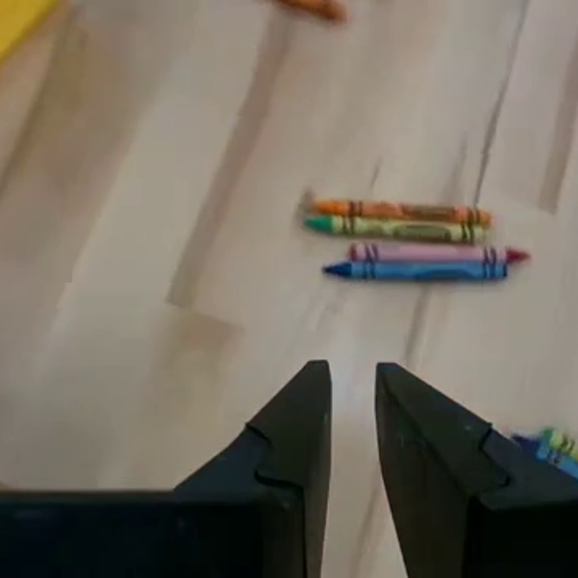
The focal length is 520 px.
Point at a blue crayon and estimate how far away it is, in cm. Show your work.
Position in the image: (472, 272)
Edge pixels: (325, 272), (506, 272)
Size in pixels = 506 - 325 = 181 px
Actual size ≈ 9.1 cm
Depth = focal length · actual size / size in pixels = 520 · 9.1 / 181 = 26.1 cm
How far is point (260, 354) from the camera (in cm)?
24.3
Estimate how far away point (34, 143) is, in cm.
25.2
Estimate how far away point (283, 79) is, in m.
0.274
